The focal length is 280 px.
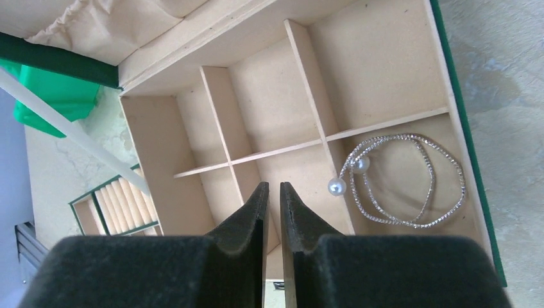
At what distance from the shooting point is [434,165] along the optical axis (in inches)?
6.94

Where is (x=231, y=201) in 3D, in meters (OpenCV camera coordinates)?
(-0.043, 0.041, 0.265)

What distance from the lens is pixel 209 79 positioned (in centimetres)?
21.6

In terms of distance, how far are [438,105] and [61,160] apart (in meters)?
0.506

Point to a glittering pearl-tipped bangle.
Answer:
[361, 165]

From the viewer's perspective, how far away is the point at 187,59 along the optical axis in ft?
0.623

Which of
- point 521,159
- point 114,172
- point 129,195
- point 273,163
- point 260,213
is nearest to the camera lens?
point 260,213

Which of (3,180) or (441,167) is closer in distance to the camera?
(441,167)

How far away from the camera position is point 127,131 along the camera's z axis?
33.2cm

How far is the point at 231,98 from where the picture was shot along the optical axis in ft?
0.764

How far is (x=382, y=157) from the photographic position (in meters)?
0.191

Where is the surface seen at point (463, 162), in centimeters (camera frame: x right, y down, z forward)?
(8.2, 0.1, 12.1)

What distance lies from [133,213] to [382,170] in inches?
11.17

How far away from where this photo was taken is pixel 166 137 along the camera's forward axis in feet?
0.835

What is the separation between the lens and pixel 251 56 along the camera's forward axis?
0.729 ft

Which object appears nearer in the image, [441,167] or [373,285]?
[373,285]

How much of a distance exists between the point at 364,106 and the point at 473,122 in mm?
65

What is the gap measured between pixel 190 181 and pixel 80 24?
14.9 cm
